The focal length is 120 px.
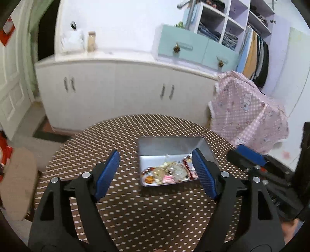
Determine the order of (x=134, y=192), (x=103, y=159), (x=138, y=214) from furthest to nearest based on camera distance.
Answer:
(x=103, y=159) → (x=134, y=192) → (x=138, y=214)

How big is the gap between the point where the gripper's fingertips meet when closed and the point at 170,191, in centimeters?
10.8

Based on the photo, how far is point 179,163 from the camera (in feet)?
0.832

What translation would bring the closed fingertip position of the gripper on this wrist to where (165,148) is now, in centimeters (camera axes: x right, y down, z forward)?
(2.0, 2.4, 11.4)

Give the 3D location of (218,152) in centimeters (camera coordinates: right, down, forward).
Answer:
(17.9, 9.4, 30.1)

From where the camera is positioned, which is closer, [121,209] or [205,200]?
[121,209]

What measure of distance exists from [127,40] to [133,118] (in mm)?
982

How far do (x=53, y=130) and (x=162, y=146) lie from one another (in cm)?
130.6

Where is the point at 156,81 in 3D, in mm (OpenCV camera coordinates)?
(8, -270, 803)

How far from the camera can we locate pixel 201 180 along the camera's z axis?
8.7 cm

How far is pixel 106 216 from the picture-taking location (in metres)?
0.139

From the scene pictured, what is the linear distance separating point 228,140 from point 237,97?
323mm

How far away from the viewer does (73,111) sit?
2.792 ft

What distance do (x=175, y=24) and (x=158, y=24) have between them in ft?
0.522

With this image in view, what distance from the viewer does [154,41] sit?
35.31 inches

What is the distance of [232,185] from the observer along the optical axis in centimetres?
6.0

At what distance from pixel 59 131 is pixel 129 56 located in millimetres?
1017

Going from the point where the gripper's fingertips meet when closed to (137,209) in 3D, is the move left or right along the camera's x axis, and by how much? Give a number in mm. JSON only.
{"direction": "left", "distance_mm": 32}

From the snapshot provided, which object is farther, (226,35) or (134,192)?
(226,35)

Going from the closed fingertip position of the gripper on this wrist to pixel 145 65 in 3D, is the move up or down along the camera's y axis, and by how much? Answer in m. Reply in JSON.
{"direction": "up", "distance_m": 0.392}

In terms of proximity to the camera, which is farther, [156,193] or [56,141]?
[56,141]

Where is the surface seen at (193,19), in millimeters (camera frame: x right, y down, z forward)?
(291, -766, 646)

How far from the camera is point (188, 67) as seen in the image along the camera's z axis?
0.830 meters

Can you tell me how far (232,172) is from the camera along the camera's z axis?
0.833 feet

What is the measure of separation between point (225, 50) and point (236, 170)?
948 mm

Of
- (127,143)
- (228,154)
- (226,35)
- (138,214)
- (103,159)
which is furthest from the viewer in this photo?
(226,35)

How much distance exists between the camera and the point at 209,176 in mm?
74
